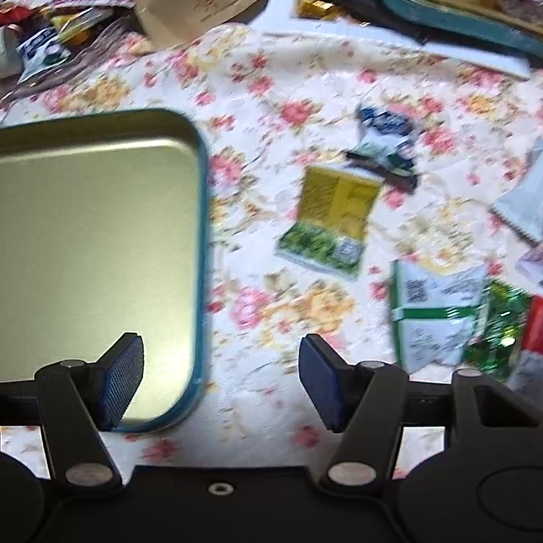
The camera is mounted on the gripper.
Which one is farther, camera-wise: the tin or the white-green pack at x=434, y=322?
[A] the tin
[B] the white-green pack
[A] the tin
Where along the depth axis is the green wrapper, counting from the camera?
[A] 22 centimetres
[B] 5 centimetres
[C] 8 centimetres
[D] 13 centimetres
[A] 22 centimetres
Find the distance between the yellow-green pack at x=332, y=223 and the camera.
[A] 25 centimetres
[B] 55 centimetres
[A] 25 centimetres
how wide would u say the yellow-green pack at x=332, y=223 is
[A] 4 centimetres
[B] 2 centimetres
[A] 4 centimetres
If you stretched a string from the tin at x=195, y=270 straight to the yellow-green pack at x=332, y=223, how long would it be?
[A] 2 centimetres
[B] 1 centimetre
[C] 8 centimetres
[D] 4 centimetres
[C] 8 centimetres
